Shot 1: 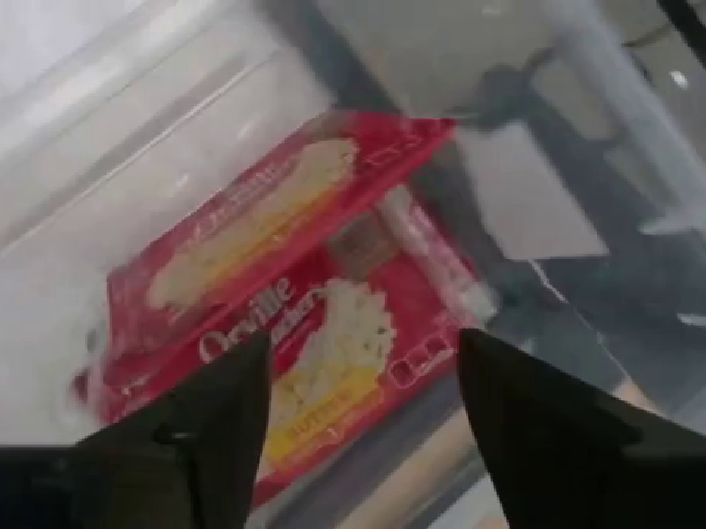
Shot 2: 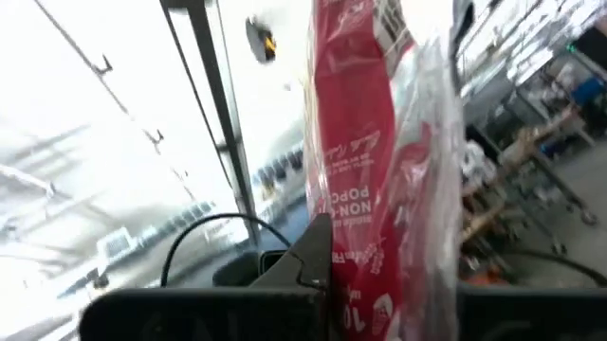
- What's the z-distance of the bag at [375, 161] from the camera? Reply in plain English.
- From where the picture was taken, the bag at [375, 161] is about 69 mm away.
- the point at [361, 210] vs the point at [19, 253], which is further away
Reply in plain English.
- Of the point at [361, 210] and the point at [19, 253], the more remote from the camera is the point at [19, 253].
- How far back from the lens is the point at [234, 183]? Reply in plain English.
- The depth of the point at [234, 183] is 2840 mm.
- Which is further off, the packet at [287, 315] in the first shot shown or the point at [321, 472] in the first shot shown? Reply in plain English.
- Between the packet at [287, 315] in the first shot shown and the point at [321, 472] in the first shot shown, the more distant from the lens is the point at [321, 472] in the first shot shown.
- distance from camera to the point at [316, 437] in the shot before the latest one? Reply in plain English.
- Measured from the camera, the point at [316, 437] in the shot before the latest one is 219 mm away.
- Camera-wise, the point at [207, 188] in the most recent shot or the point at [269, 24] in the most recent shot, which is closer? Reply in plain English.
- Of the point at [207, 188] in the most recent shot and the point at [269, 24] in the most recent shot, nearest the camera position is the point at [269, 24] in the most recent shot.
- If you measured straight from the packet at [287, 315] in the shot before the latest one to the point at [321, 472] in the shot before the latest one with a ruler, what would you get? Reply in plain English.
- From the packet at [287, 315] in the shot before the latest one to the point at [321, 472] in the shot before the latest one it is 110 mm.
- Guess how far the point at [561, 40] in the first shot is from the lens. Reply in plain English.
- The photo places the point at [561, 40] in the first shot at a depth of 142 mm.
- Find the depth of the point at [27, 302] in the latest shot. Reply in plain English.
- The point at [27, 302] in the latest shot has a depth from the camera of 3328 mm.
